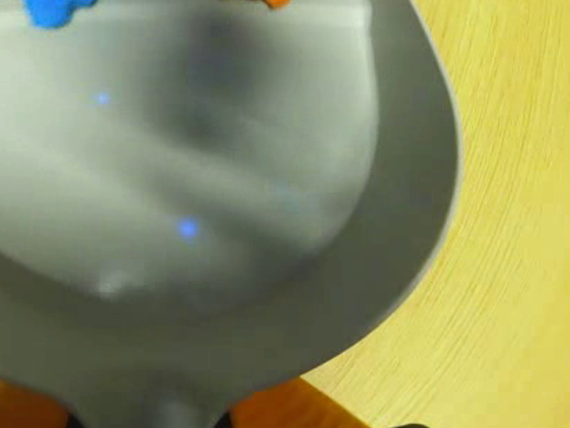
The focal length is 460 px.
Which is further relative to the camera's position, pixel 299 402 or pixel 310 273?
pixel 310 273

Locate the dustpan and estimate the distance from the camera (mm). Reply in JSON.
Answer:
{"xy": [144, 193], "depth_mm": 149}

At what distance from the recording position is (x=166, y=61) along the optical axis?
0.491ft

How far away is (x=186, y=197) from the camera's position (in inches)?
6.01

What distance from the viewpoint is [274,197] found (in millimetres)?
160

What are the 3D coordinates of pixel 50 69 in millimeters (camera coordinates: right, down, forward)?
(-85, -60, 138)

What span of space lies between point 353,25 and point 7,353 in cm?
18.2

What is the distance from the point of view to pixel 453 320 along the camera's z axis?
0.633 ft

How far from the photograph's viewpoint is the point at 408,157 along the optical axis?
15.4 centimetres

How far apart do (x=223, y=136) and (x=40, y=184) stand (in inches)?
2.73

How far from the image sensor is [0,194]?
134mm

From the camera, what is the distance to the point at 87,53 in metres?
0.141

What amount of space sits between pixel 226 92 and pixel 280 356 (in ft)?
0.344

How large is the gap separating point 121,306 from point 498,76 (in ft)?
0.695

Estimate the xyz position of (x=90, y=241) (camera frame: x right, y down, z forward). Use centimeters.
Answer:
(-6.7, 1.2, 14.3)

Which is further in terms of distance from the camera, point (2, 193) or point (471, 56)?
point (471, 56)

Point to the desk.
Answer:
(545, 193)

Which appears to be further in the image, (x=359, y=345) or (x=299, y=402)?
(x=359, y=345)

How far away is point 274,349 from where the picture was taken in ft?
0.413
